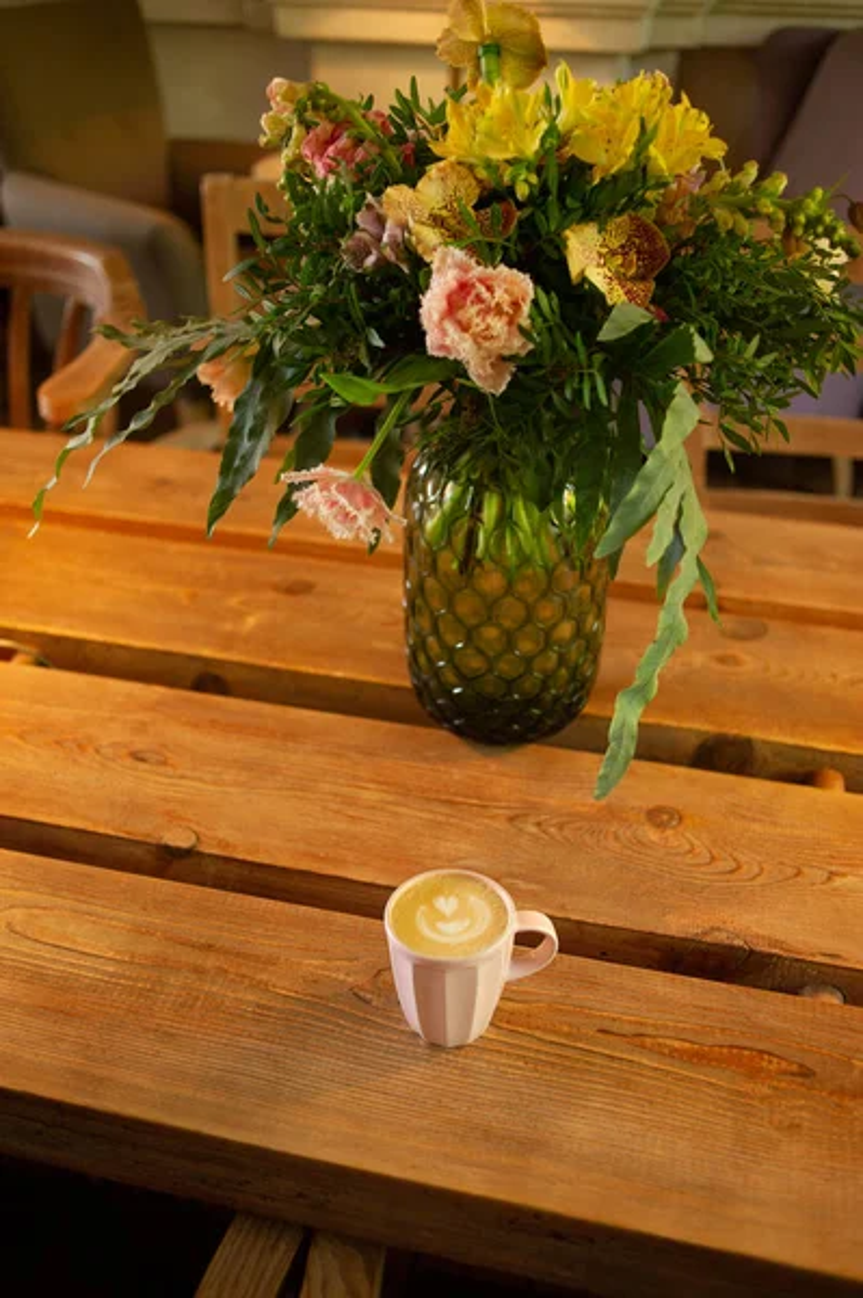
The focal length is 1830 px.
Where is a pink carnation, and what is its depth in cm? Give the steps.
Location: (476, 316)
Edge pixels: (448, 247), (502, 390)
Apparent size = sqrt((502 - 448)**2 + (390 - 247)**2) = 153 px
True size ~ 9.2 cm
Depth = focal length * true size / apparent size = 1830 * 9.2 / 153 = 110.0 cm
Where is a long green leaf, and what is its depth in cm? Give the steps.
Location: (656, 647)
Edge pixels: (604, 795), (686, 461)
Apparent size = sqrt((686 - 604)**2 + (795 - 461)**2) = 344 px
True size ~ 21.0 cm
Depth = focal length * true size / apparent size = 1830 * 21.0 / 344 = 111.7 cm
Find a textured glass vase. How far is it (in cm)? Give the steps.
Location: (498, 608)
Edge pixels: (427, 457), (537, 738)
Apparent size = sqrt((537 - 427)**2 + (738 - 457)**2) = 302 px
True size ~ 22.5 cm
Depth = focal length * true size / apparent size = 1830 * 22.5 / 302 = 136.3 cm
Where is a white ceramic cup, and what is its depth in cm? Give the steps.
Location: (463, 978)
Edge pixels: (405, 1013), (546, 916)
Apparent size = sqrt((546 - 405)**2 + (1013 - 916)**2) = 171 px
True size ~ 10.6 cm
Depth = focal length * true size / apparent size = 1830 * 10.6 / 171 = 113.4 cm
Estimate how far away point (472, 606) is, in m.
1.360
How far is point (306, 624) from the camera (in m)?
1.615
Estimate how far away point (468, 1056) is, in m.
1.160
